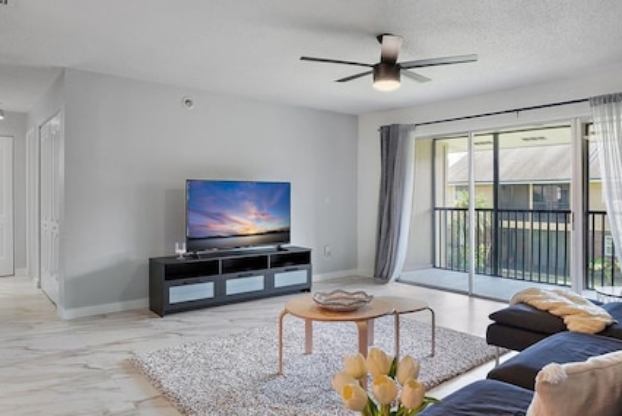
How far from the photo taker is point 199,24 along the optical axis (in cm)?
332

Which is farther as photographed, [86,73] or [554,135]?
[554,135]

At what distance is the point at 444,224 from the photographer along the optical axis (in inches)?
280

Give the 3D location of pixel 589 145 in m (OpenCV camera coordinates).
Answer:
(2.89, -0.65, 4.68)

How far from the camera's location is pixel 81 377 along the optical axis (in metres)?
3.22

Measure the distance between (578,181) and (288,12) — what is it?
11.1 ft

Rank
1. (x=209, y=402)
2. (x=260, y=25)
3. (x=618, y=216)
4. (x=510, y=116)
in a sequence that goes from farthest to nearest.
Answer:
1. (x=510, y=116)
2. (x=618, y=216)
3. (x=260, y=25)
4. (x=209, y=402)

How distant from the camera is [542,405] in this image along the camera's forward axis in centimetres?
117

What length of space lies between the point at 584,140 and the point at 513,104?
2.74ft

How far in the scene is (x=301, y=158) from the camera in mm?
6315

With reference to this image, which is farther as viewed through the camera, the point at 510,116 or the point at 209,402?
the point at 510,116

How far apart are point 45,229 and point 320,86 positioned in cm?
369

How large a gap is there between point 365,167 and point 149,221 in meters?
3.13

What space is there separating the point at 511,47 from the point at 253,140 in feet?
10.6

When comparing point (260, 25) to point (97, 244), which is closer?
point (260, 25)

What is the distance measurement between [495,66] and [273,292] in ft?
11.1

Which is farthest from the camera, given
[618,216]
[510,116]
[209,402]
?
[510,116]

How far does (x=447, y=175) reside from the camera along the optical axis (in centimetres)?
702

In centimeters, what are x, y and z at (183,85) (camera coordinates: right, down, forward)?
(-139, -135, 521)

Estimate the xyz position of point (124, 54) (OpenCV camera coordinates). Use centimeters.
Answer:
(-159, -133, 412)

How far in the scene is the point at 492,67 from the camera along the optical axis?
13.8 ft

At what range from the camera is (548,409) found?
3.78ft

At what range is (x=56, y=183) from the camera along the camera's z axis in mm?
5109
